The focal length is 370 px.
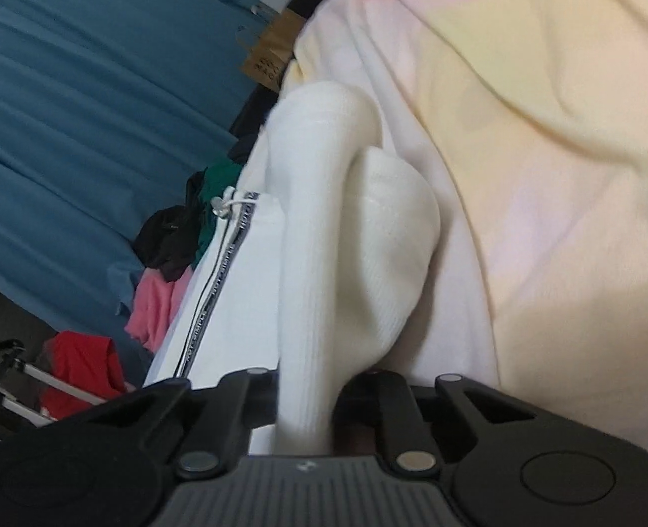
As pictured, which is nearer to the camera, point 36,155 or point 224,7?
point 36,155

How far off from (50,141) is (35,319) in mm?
718

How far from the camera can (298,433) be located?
0.08 meters

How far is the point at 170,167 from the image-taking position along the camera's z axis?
52.68 inches

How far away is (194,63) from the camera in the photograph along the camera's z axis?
133.2 centimetres

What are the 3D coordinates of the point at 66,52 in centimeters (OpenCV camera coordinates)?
(-103.1, -86.7, 105.9)

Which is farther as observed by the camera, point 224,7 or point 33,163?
point 224,7

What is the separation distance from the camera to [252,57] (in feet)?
4.00

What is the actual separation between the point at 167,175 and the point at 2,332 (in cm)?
100.5

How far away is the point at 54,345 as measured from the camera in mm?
901

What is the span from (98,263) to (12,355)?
50.2 centimetres

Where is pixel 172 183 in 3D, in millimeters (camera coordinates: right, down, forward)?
(-587, -314, 1346)

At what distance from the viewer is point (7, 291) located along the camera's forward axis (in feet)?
3.26

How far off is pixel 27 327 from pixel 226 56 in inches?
56.34

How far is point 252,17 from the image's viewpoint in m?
1.43

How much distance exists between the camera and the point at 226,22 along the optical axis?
1376mm

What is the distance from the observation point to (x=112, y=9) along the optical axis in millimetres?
1123

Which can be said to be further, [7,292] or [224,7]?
[224,7]

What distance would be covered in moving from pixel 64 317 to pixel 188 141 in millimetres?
837

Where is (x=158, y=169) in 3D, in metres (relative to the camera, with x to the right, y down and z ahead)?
(-0.642, -0.370, 1.317)

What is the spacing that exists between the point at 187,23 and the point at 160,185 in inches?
29.37
